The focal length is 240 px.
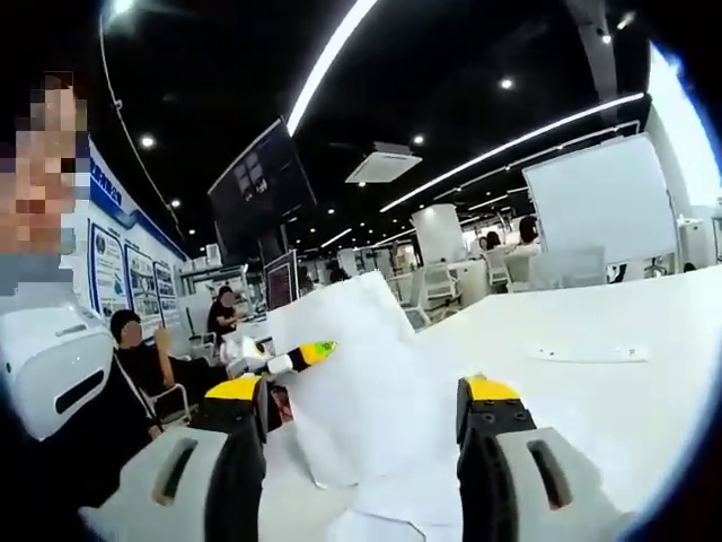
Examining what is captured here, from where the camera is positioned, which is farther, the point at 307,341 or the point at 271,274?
the point at 271,274

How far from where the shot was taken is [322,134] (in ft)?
8.861

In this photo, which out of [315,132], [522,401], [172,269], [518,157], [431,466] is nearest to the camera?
[431,466]

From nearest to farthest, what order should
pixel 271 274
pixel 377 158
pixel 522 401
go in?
1. pixel 522 401
2. pixel 271 274
3. pixel 377 158

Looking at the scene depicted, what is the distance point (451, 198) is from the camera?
523.0cm

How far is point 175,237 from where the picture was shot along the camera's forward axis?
3.646 meters

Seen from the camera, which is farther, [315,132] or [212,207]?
[315,132]

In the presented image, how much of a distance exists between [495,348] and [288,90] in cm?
262.0

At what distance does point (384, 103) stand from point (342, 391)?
2.984m

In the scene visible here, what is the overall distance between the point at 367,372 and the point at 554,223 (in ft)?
3.967

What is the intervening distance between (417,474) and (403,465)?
0.027m

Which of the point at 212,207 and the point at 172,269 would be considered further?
the point at 172,269

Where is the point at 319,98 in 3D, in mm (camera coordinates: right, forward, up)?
(-453, 2027, 1901)

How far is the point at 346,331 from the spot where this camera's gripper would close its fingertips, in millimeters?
213

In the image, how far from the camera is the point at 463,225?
215.19 inches

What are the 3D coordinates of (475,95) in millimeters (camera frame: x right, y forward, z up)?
(1461, 2138, 2301)

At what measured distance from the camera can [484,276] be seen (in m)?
3.374

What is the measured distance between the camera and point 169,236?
10.948 feet

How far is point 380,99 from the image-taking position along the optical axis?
221.9cm

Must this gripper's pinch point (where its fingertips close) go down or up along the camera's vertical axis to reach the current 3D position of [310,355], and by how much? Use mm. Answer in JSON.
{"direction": "down", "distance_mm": 54}

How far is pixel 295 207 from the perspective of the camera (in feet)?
2.468

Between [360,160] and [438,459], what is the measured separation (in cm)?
349.1

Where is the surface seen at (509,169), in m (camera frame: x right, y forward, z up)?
(3.377, 4.287, 2.395)

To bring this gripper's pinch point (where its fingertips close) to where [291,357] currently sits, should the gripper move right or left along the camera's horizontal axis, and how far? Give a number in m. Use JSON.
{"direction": "left", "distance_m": 0.107}

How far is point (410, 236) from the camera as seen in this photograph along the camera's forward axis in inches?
212.08

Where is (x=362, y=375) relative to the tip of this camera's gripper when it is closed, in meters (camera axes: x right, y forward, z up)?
(-0.010, 0.166, -0.077)

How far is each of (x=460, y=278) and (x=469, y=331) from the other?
9.952 feet
